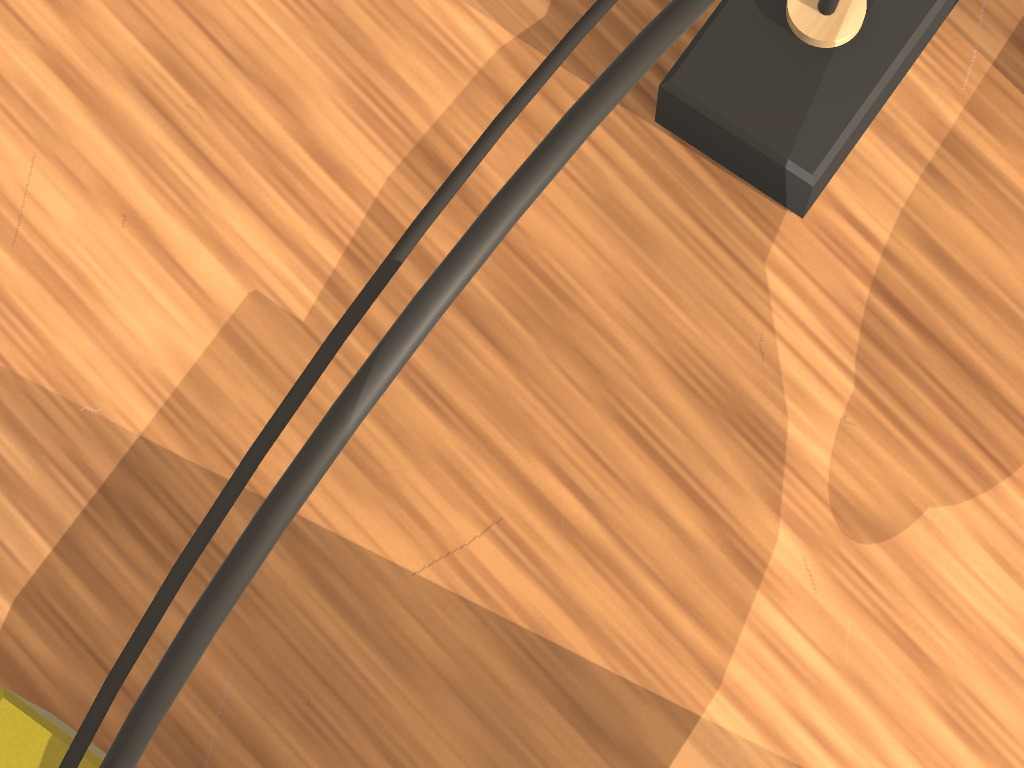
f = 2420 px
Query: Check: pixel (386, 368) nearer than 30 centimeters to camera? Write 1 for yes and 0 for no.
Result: 0
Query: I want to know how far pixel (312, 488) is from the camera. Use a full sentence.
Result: The distance between the lens and pixel (312, 488) is 37.7 centimeters.
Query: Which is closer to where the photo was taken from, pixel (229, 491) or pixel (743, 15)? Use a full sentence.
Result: Between pixel (743, 15) and pixel (229, 491), the nearer to the camera turns out to be pixel (229, 491).
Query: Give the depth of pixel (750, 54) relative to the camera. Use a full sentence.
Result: The estimated depth of pixel (750, 54) from the camera is 68.0 centimeters.
